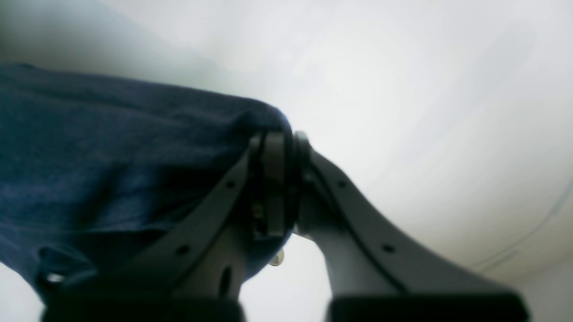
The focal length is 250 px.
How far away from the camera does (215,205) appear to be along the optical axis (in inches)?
2.99

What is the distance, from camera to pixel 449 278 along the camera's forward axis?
5.0 centimetres

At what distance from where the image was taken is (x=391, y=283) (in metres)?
0.050

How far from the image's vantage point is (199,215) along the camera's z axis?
0.234 feet

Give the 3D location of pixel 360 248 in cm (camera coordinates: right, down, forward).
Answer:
(1.8, 2.1, 6.0)

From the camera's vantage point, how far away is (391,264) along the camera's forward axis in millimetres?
53

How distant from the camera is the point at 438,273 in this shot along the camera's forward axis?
0.051m

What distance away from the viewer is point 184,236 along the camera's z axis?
0.063m

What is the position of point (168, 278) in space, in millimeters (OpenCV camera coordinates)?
(-24, 24, 50)

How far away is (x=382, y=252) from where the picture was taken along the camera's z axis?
0.057 metres

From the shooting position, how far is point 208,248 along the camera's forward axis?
0.197ft
